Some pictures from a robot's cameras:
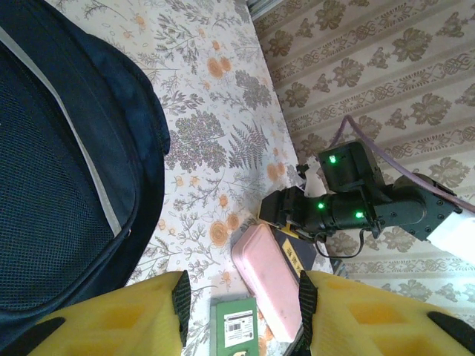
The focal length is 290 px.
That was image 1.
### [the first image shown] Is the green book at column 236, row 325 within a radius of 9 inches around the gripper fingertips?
no

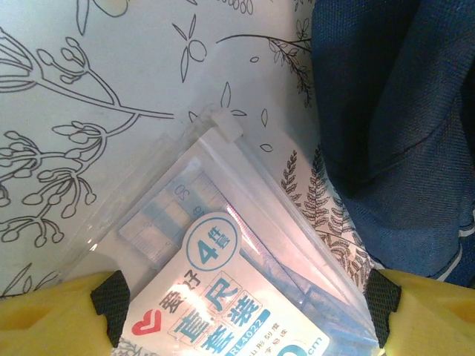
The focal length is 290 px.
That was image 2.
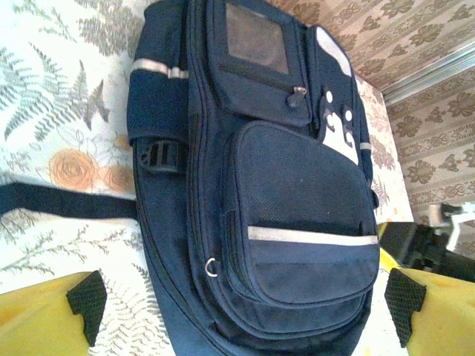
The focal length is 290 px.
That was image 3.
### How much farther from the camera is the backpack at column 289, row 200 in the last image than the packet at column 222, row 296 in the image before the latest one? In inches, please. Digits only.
5.6

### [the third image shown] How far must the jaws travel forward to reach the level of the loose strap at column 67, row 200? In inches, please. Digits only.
5.9

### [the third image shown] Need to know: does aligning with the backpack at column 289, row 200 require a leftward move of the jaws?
no

